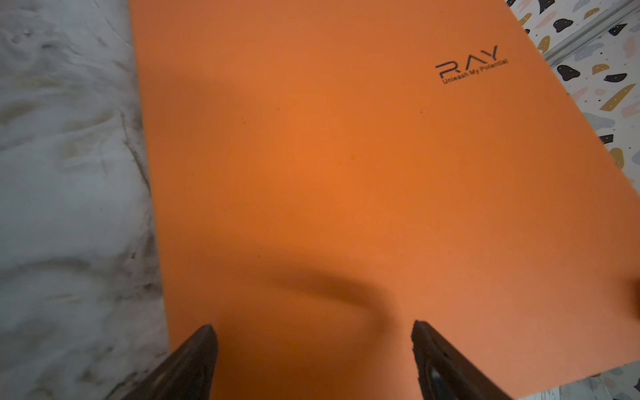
The point at (431, 264) or the point at (560, 34): which one is farther away from the camera? Answer: the point at (560, 34)
Tell me the distance from the viewpoint to the point at (361, 340). Answer: 105 mm
What's the z-distance of the point at (86, 366) from the camera? Answer: 94 mm
What's the depth of the point at (136, 110) in this frame? Answer: 138 mm
What is the depth value of the point at (288, 339)? Answer: 105 mm
